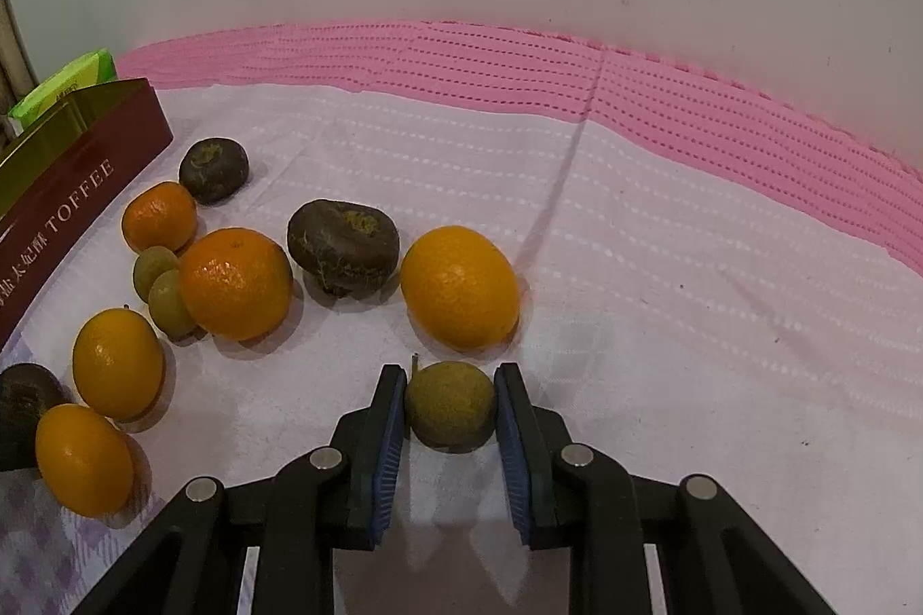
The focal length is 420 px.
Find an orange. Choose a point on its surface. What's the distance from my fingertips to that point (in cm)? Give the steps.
Where the fingertips would meet: at (453, 387), depth ≈ 12.9 cm
Orange: at (457, 284), depth ≈ 12.1 cm
Ahead = object depth - fingertip depth = 12.1 - 12.9 = -0.8 cm
Right of the fingertips ≈ 0.1 cm
Down from the fingertips ≈ -3.3 cm
Distance = √(ahead² + right² + down²) = √((-0.8)² + 0.1² + (-3.3)²) = 3.4 cm
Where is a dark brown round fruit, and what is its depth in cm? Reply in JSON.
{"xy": [216, 165], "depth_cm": 18.1}
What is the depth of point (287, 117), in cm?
24.2
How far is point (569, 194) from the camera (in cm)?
18.0
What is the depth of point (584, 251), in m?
0.159
